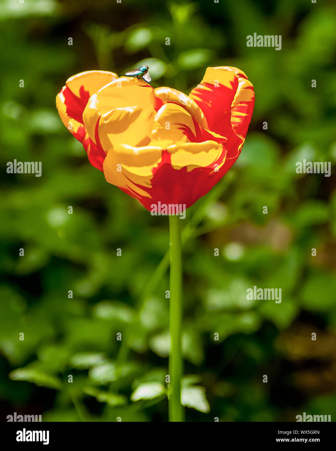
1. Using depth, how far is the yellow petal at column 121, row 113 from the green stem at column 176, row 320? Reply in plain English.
The segment joining the yellow petal at column 121, row 113 and the green stem at column 176, row 320 has a length of 92 millimetres.
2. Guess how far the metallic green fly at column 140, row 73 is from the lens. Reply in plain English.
The camera sees the metallic green fly at column 140, row 73 at a depth of 283 millimetres.
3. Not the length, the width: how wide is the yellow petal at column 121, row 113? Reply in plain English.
From the image, the width of the yellow petal at column 121, row 113 is estimated at 33 millimetres.
